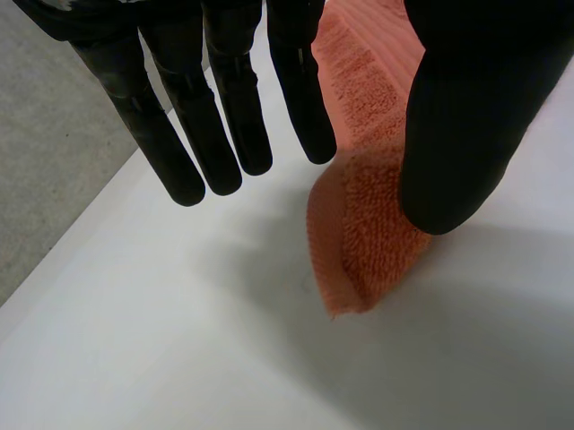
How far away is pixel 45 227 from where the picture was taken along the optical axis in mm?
520

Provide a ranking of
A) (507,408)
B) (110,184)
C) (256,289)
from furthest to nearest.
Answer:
(110,184) → (256,289) → (507,408)

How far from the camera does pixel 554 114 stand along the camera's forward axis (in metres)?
0.195

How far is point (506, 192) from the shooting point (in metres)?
0.176

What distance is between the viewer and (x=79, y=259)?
399mm

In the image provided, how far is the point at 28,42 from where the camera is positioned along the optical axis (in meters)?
0.491

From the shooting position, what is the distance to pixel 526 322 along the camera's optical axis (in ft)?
0.448

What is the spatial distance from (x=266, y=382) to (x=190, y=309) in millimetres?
77

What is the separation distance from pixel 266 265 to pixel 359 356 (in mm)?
80

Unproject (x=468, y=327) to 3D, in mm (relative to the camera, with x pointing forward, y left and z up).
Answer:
(144, -74, -45)

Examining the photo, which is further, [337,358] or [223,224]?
[223,224]

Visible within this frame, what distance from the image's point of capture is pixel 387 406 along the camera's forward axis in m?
0.138

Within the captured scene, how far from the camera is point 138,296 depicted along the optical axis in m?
0.267

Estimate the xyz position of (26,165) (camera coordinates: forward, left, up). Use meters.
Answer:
(0.500, 0.375, 0.076)

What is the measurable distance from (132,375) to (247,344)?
8.2cm

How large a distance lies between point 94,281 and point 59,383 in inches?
4.11

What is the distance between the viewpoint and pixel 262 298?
0.198 m

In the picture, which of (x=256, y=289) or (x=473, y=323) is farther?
(x=256, y=289)

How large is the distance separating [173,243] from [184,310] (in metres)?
0.071

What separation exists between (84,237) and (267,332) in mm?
363

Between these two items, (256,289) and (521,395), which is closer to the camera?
(521,395)

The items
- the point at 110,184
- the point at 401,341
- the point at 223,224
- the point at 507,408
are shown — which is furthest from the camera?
the point at 110,184

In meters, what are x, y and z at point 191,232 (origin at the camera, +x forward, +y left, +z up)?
(0.269, 0.073, -0.011)
